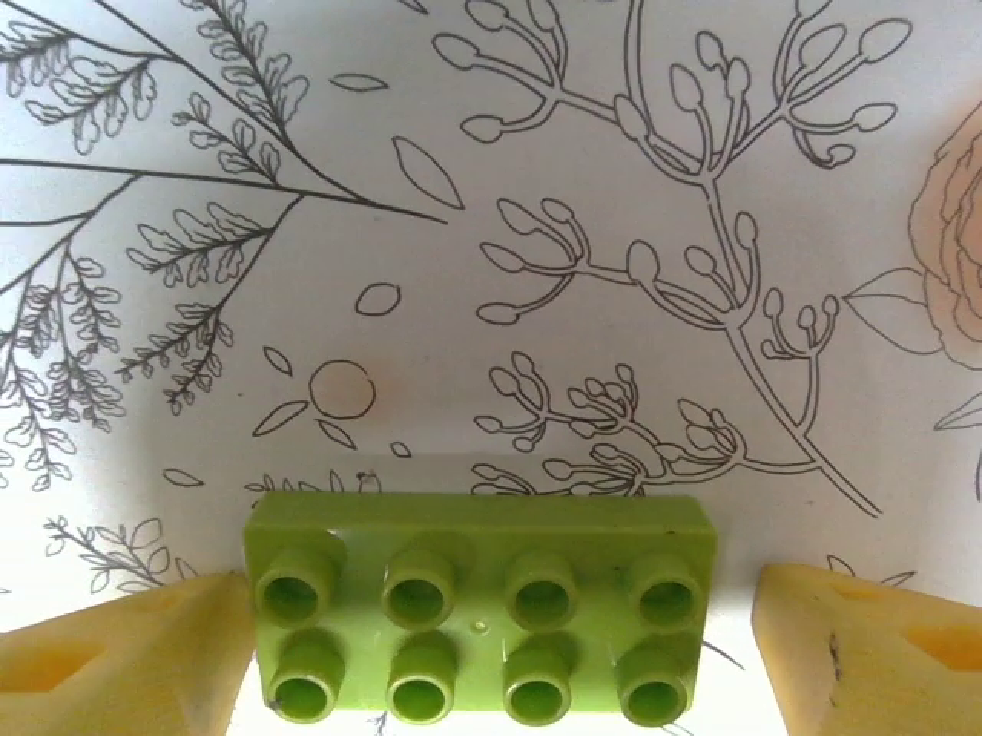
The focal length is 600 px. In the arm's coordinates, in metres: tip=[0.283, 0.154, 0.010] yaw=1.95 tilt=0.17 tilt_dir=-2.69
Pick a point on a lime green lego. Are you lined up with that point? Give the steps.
Lime green lego: pixel (415, 606)
Going straight down, the gripper lands at: (503, 595)
Gap right in the picture ≈ -0.012 m
Gap up in the picture ≈ 0.005 m
Picture right, in the arm's axes = (cos(yaw), sin(yaw)) = (cos(1.95), sin(1.95)) = (-0.370, 0.929)
Picture up, in the arm's axes = (-sin(yaw), cos(yaw)) = (-0.929, -0.370)
Move = gap right × picture right + gap up × picture up = -0.012 × (-0.370, 0.929) + 0.005 × (-0.929, -0.370) = (0.000, -0.013) m
Target = tip + move = (0.283, 0.154) + (0.000, -0.013) = (0.283, 0.141) m
Length of the move = √(0.000² + (-0.013)²) = 0.013 m
Lined up (within 0.02 m)? 0.013 < 0.02, so yes
